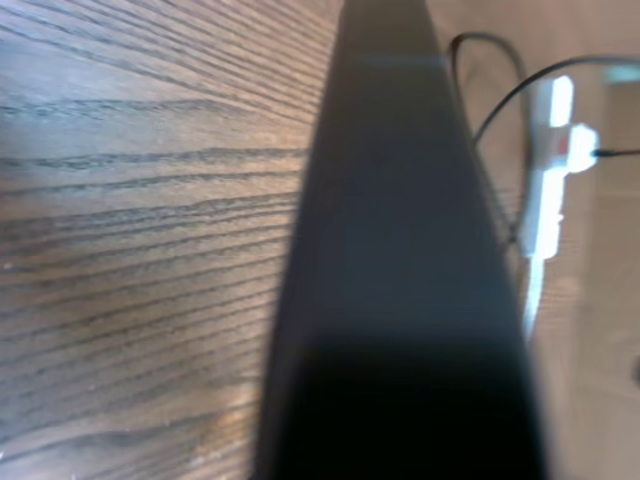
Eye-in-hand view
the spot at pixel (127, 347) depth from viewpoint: 16.3 cm
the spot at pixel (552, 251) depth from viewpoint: 50.4 cm
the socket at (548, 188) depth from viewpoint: 47.3 cm
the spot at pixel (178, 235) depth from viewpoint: 17.3 cm
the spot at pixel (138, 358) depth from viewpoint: 16.6 cm
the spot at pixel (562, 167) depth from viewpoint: 45.3 cm
